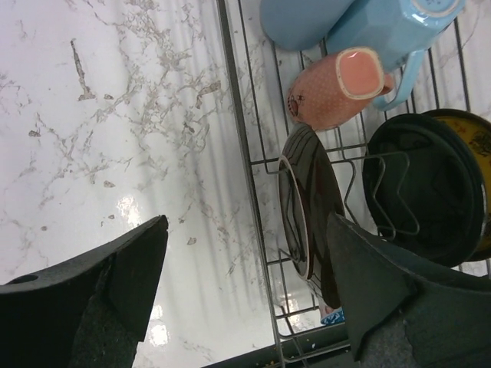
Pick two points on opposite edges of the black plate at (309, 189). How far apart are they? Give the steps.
Physical size: about 14.0 cm
Opposite edges: (300, 123), (325, 301)
Size in the image = sqrt((325 - 300)^2 + (301 - 123)^2) = 180 px
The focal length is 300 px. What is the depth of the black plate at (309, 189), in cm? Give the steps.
Depth = focal length * physical size / size in the image = 300 * 14.0 / 180 = 23.3 cm
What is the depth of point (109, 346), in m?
0.088
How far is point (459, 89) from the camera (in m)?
0.393
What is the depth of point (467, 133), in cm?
26.8
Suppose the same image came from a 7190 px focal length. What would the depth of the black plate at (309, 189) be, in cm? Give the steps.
Depth = focal length * physical size / size in the image = 7190 * 14.0 / 180 = 559.2 cm
